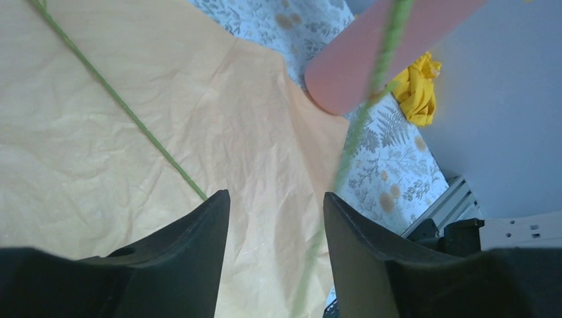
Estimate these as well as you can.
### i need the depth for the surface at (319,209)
40.8 centimetres

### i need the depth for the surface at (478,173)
68.8 centimetres

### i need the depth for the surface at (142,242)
8.2 centimetres

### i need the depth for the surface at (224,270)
34.3 centimetres

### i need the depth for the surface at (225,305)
33.1 centimetres

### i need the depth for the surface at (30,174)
27.4 centimetres

